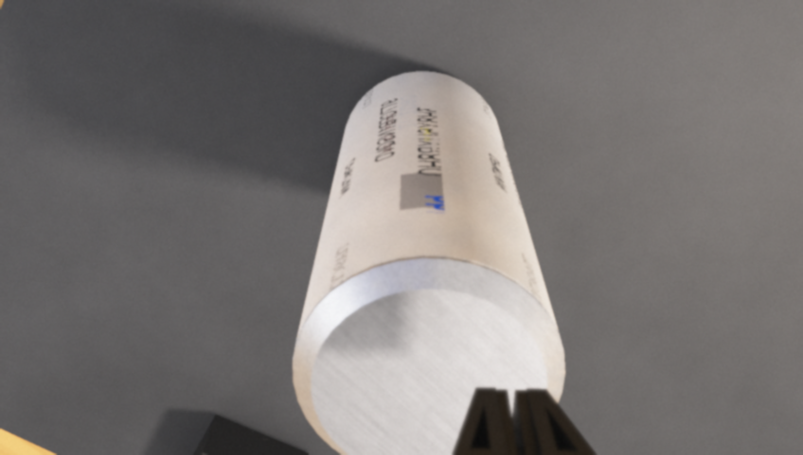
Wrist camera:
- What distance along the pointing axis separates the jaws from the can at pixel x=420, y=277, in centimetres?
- 2.6cm.
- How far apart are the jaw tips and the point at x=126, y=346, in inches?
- 8.8in.
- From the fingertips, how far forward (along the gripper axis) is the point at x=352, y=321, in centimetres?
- 2.4cm.
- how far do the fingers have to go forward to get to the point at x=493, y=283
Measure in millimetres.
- 27mm.
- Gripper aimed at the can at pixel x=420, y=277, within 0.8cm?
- No.
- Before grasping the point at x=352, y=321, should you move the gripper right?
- No.
